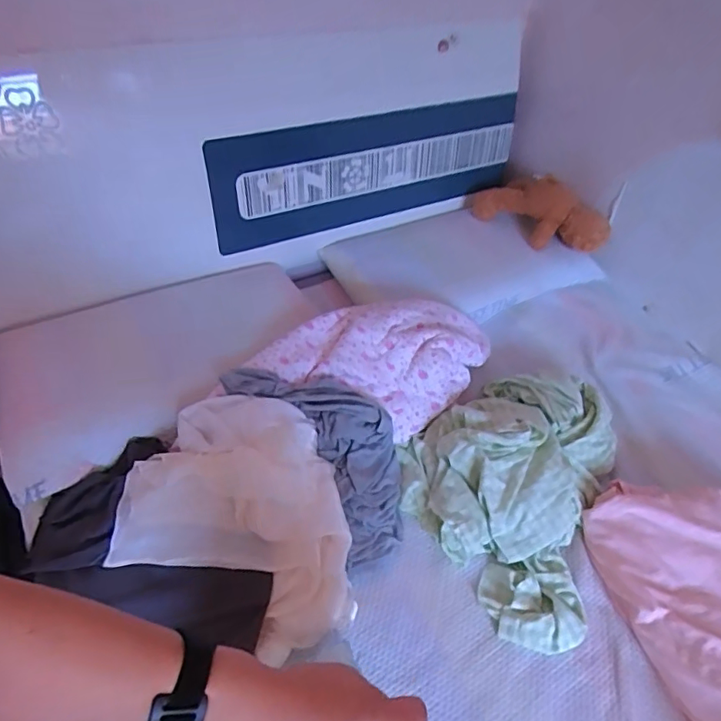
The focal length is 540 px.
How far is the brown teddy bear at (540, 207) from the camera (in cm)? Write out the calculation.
Edge pixels: (482, 190), (595, 250)
Physical size ≈ 36.2 cm
Apparent size = √((595 - 482)² + (250 - 190)²) = 128 px
Depth = focal length × physical size / apparent size = 540 × 36.2 / 128 = 152.7 cm
